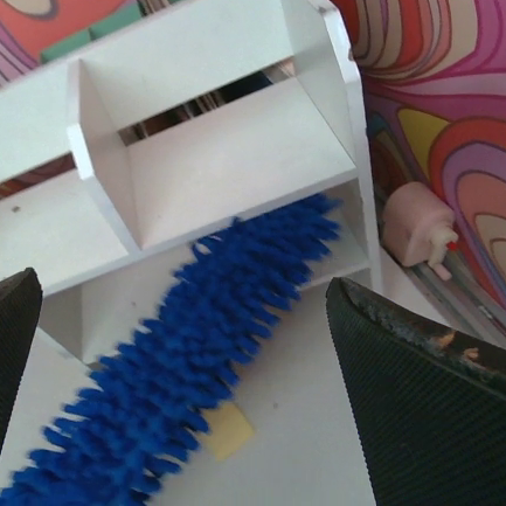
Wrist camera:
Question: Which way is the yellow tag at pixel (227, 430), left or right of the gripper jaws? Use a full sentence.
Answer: In this image, the yellow tag at pixel (227, 430) sits on the gripper's right.

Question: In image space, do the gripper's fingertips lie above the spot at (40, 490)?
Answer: Yes.

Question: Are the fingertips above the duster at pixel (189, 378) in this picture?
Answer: Yes.

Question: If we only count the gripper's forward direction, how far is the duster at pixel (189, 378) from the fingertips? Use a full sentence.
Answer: The remaining forward travel before the fingers are even with the duster at pixel (189, 378) is 4.3 centimetres.

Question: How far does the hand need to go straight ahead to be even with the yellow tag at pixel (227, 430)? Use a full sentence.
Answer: The approach-axis offset between the TCP and the yellow tag at pixel (227, 430) is 7.4 centimetres.

